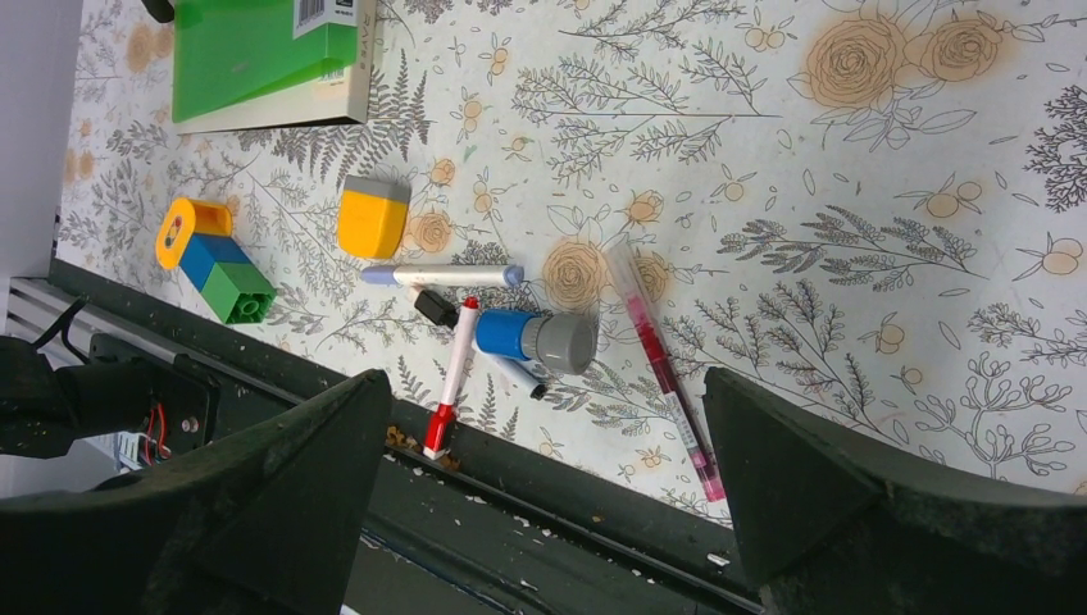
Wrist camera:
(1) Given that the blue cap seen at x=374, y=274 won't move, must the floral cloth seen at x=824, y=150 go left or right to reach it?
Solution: left
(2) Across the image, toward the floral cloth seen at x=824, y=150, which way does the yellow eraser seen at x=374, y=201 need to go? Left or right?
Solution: right
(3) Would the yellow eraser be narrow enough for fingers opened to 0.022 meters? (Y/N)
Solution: N
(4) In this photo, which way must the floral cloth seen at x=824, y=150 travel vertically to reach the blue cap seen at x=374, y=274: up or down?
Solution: down
